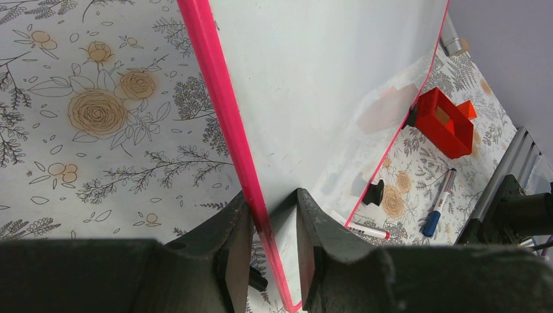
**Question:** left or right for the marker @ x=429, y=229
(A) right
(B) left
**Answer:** A

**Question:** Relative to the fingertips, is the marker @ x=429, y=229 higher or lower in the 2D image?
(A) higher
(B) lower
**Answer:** B

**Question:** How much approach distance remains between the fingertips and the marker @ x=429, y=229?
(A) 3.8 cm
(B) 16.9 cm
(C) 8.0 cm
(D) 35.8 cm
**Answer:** C

